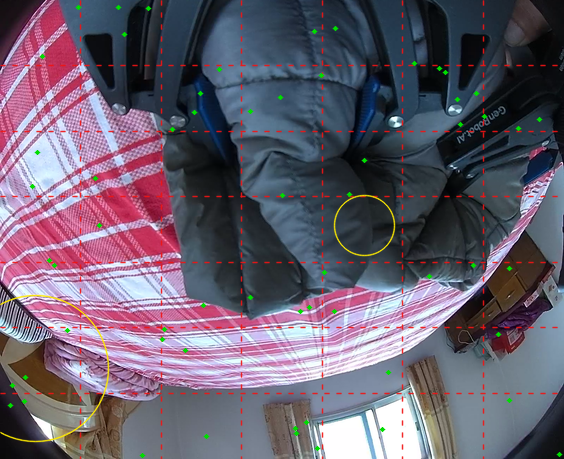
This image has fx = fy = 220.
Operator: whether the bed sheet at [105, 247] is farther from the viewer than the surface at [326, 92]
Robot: Yes
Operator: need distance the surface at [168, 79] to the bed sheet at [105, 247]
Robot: Around 18.0 centimetres
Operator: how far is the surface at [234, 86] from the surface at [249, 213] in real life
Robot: Around 5.8 centimetres
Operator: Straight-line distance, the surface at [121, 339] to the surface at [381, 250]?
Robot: Around 50.7 centimetres
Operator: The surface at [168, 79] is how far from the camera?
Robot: Around 5.0 centimetres
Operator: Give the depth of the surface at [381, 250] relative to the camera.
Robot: Around 11.2 centimetres
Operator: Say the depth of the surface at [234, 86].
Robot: Around 6.3 centimetres
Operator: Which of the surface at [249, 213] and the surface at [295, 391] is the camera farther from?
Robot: The surface at [295, 391]
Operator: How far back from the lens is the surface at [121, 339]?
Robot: Around 29.7 centimetres
